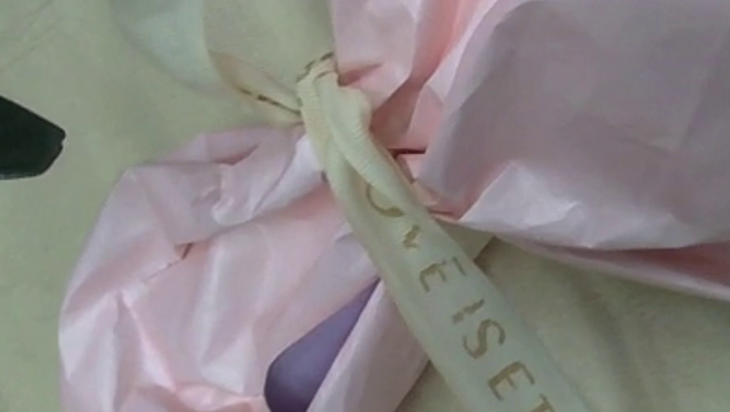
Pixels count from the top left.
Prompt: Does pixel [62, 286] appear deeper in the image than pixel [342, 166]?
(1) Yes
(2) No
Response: 1

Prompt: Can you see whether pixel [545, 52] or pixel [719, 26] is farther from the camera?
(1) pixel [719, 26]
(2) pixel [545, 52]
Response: 2

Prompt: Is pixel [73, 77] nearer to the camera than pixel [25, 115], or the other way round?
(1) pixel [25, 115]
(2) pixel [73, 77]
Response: 1

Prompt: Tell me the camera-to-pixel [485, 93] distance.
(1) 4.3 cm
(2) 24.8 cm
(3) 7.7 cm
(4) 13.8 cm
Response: 4

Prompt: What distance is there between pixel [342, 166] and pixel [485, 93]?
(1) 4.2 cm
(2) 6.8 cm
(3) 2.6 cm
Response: 1

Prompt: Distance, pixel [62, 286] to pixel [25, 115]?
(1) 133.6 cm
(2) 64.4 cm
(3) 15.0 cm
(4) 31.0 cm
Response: 3

